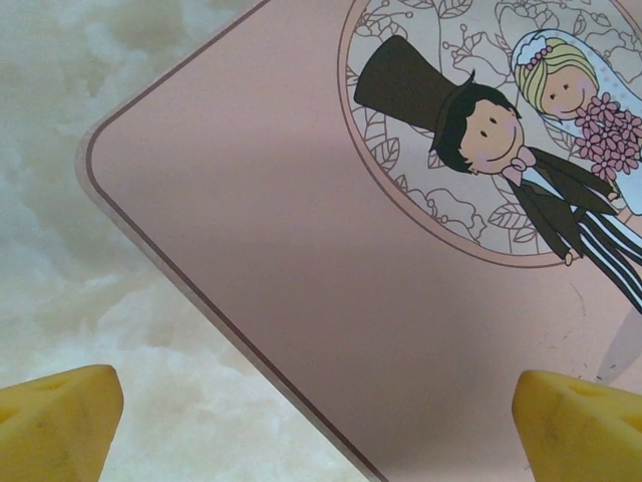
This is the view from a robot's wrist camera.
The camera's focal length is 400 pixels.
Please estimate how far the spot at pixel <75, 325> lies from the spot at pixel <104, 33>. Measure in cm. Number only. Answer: 14.6
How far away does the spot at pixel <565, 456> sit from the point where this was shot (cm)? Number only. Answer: 7.7
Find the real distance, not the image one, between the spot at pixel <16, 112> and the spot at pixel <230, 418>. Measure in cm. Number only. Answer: 17.6
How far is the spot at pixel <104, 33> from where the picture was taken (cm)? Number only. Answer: 20.0
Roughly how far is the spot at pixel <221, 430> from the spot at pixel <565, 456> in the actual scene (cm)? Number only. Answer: 14.1
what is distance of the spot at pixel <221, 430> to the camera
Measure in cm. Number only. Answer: 17.6
